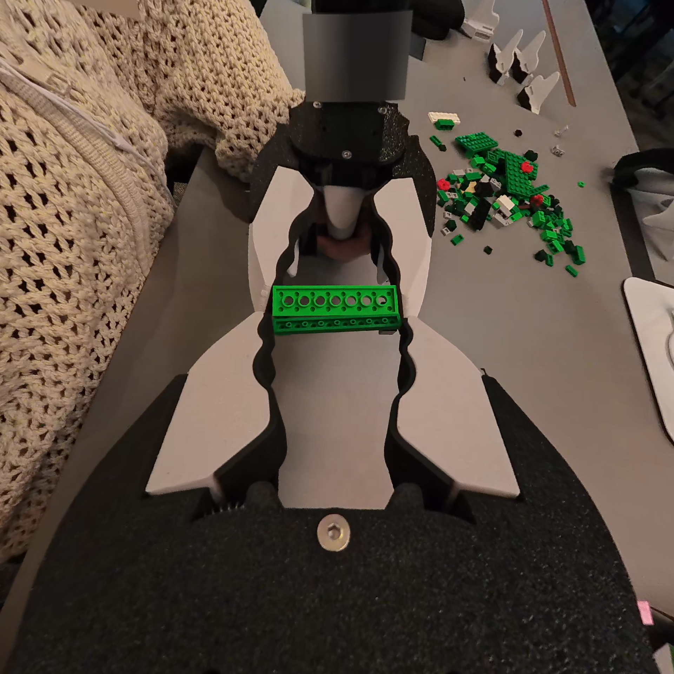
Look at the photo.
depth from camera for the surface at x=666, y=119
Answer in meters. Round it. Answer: 2.50 meters
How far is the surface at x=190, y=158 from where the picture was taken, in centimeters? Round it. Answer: 29 centimeters
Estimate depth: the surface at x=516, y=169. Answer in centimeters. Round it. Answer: 37 centimeters
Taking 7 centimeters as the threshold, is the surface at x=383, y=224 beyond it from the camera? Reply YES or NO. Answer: YES
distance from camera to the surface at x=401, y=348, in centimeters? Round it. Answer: 12 centimeters
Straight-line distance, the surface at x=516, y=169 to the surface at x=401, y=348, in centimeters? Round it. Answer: 39 centimeters
